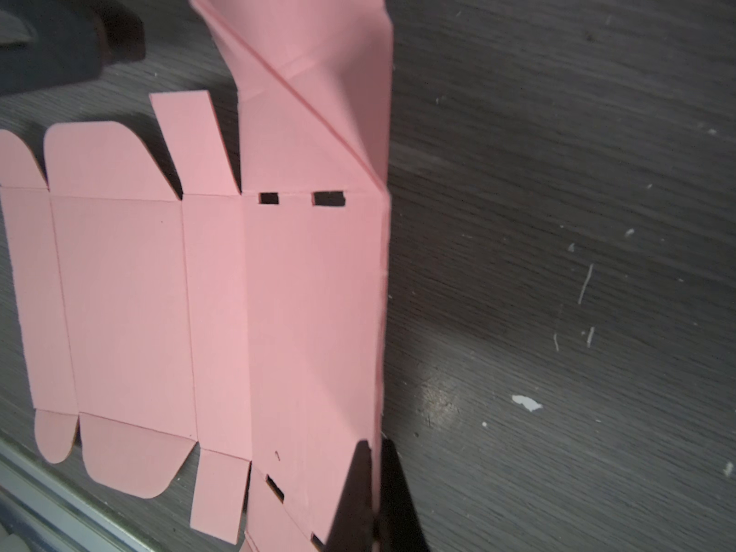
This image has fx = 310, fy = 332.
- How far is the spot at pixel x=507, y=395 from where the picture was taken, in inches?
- 5.7 inches.
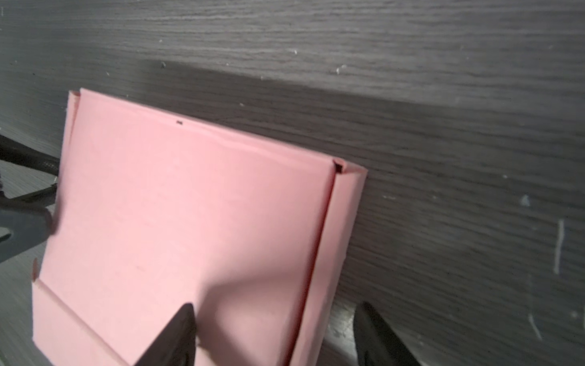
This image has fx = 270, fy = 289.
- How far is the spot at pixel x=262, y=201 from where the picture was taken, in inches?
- 3.6 inches.
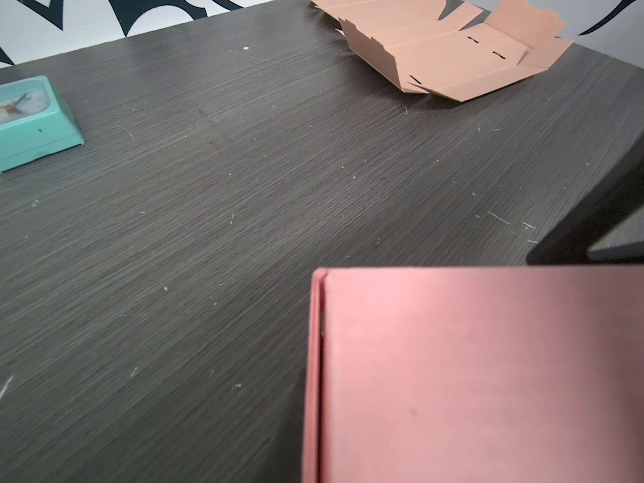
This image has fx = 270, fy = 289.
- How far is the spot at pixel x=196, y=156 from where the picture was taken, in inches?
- 8.8 inches.
